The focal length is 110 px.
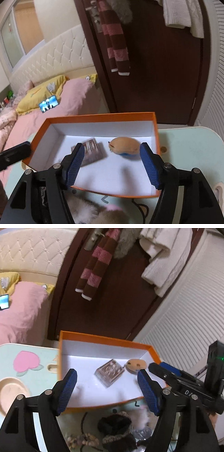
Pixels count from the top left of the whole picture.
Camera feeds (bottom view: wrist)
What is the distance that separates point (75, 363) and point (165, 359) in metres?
0.69

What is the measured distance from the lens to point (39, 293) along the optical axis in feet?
1.51

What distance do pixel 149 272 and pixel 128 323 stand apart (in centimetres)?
48.2

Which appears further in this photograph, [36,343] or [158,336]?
[158,336]

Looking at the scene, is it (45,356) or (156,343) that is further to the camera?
(156,343)

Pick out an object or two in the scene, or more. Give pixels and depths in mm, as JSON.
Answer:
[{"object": "orange box", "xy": [107, 340], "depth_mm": 218}]

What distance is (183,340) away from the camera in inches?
23.53

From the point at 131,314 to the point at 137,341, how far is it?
0.30m

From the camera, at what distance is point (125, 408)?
0.604 ft

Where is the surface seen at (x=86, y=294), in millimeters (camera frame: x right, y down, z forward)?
(-145, -267, 562)

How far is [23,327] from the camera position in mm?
313

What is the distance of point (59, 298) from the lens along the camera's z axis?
25.10 inches

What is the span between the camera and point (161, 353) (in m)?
0.74

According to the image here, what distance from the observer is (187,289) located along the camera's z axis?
60.5cm

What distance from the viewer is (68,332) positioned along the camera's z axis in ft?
0.56

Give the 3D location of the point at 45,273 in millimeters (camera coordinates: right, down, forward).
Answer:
(-423, -441, 489)

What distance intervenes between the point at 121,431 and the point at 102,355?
17.1 cm

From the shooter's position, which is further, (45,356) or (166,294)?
(166,294)
